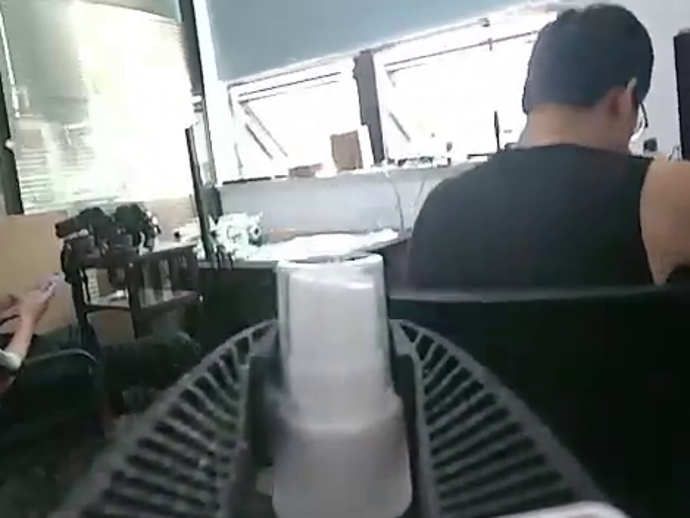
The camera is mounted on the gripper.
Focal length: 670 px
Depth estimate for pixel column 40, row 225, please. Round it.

The z-distance from the camera to pixel column 40, row 225 is 2.6 metres.

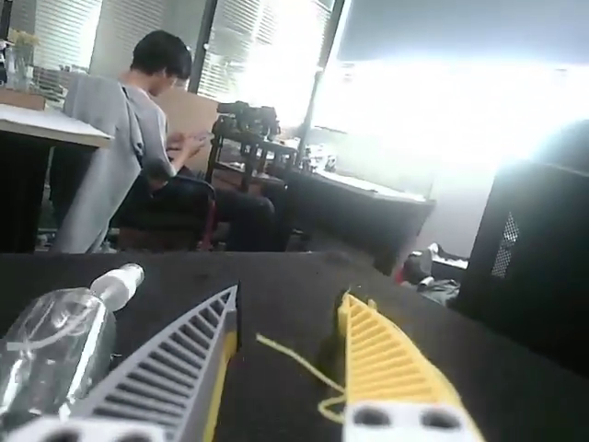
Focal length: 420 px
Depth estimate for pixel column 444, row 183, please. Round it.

The z-distance from the camera to pixel column 444, row 183 is 2.5 metres.

